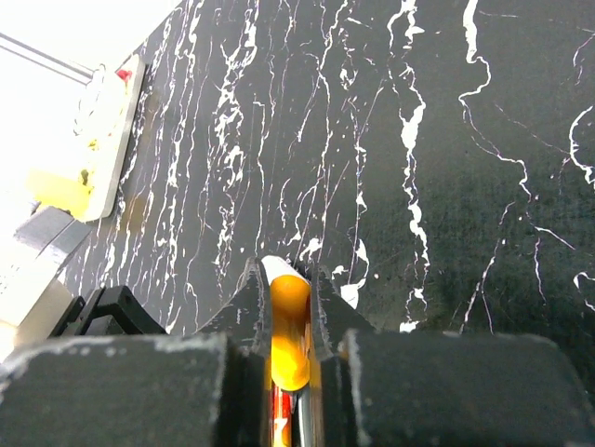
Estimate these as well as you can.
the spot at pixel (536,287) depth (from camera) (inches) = 6.2
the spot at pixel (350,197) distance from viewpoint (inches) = 9.5
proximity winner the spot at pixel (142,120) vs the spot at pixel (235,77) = spot at pixel (235,77)
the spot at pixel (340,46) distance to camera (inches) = 11.1
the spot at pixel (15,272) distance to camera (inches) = 5.8
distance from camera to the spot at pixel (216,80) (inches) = 16.6
